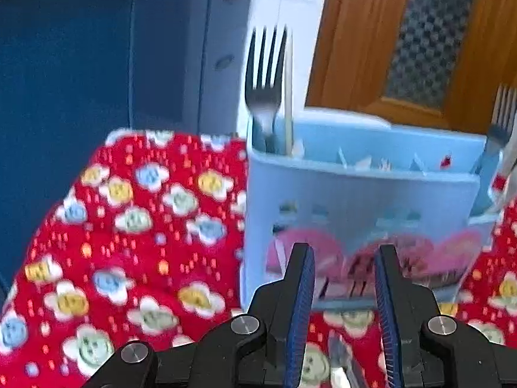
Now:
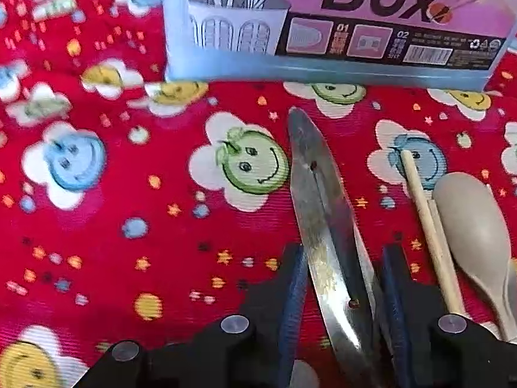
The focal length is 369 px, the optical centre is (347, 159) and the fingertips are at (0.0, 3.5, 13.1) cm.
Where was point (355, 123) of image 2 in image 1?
[368, 338]
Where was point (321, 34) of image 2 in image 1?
[346, 288]
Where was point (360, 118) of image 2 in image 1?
[371, 334]
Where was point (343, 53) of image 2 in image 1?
[360, 296]
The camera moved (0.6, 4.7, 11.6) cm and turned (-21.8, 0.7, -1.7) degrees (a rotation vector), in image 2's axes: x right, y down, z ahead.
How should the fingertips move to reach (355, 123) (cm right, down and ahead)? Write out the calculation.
In image 1: (368, 338)
Lens distortion: too large to triangulate
Depth by eye ≈ 16.3 cm
Right of the camera = (x − centre x) × depth ÷ focal length = (355 − 347) × 16.3 ÷ 369 = 0.4 cm
Down from the camera = (y − centre y) × depth ÷ focal length = (123 − 159) × 16.3 ÷ 369 = -1.6 cm
Offset = (right, down, depth) − fingertips = (0.4, -1.6, 16.3) − (0.0, 3.5, 13.1) = (0.4, -5.1, 3.2) cm
Between the fingers? no
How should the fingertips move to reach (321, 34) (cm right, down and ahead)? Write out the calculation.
In image 1: (346, 288)
Lens distortion: too large to triangulate
Depth by eye ≈ 15.7 cm
Right of the camera ≈ -1.2 cm
Down from the camera ≈ -5.5 cm
Offset = (right, down, depth) − fingertips = (-1.2, -5.5, 15.7) − (0.0, 3.5, 13.1) = (-1.2, -9.0, 2.6) cm
Between the fingers? no
